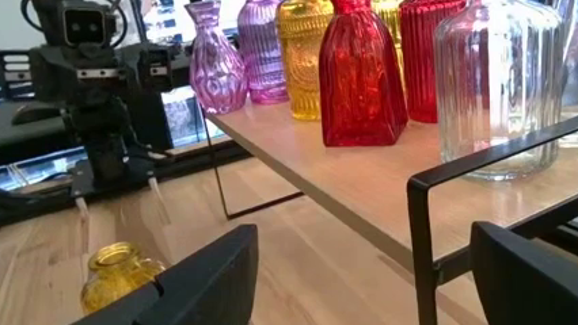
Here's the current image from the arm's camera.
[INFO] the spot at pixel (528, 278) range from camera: 7.7 centimetres.
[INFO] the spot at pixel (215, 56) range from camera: 45.2 centimetres.
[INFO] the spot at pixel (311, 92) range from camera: 37.5 centimetres.
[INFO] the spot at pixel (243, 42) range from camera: 47.1 centimetres.
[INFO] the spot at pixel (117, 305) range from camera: 6.7 centimetres.
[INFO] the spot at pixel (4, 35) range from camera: 284.4 centimetres.
